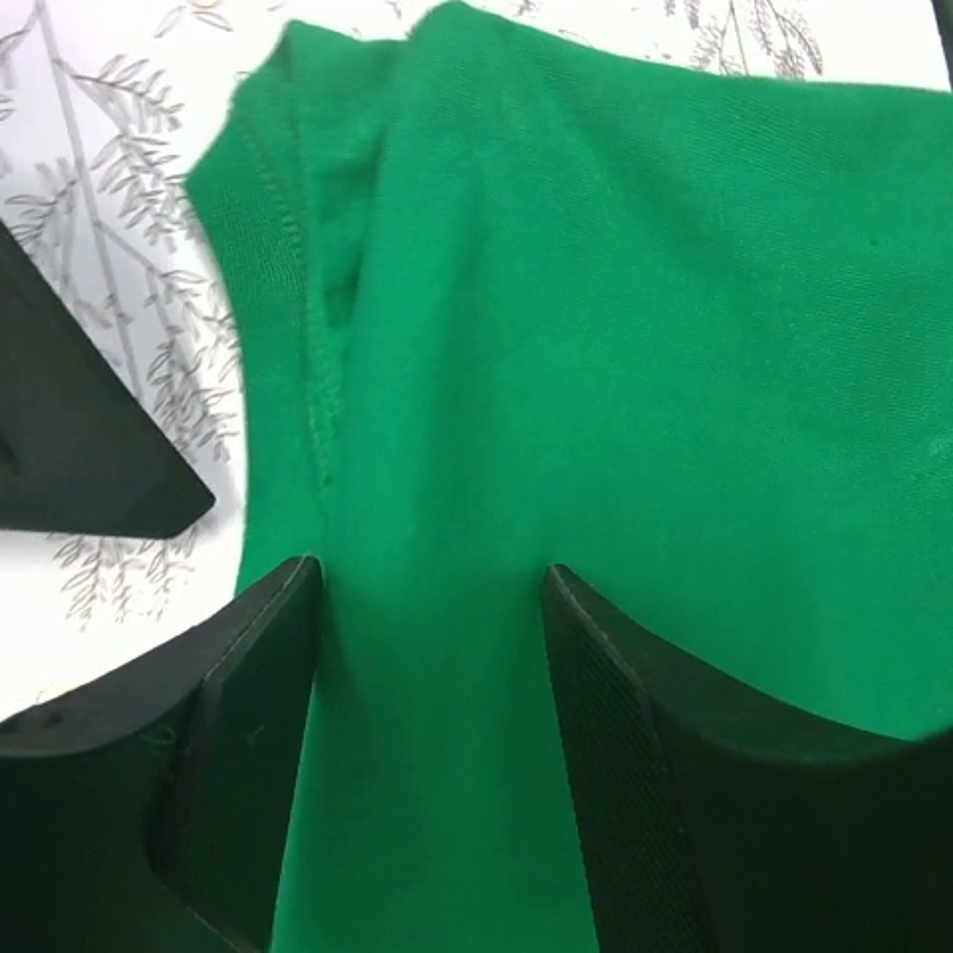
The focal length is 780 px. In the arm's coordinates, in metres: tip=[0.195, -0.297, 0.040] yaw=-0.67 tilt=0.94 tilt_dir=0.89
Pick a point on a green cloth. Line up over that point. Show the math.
Green cloth: pixel (719, 346)
Spot straight below the gripper: (425, 577)
Offset right in the picture ≈ 0.058 m
Offset up in the picture ≈ 0.046 m
Picture right, in the arm's axes = (cos(yaw), sin(yaw)) = (cos(-0.67), sin(-0.67)) = (0.784, -0.621)
Picture up, in the arm's axes = (-sin(yaw), cos(yaw)) = (0.621, 0.784)
Move = offset right × picture right + offset up × picture up = 0.058 × (0.784, -0.621) + 0.046 × (0.621, 0.784) = (0.074, 0.000) m
New position = tip + move = (0.195, -0.297) + (0.074, 0.000) = (0.269, -0.297) m
Distance to move = √(0.074² + 0.000²) = 0.074 m
Lined up to begin with (within 0.02 m)? 0.074 ≥ 0.02, so no
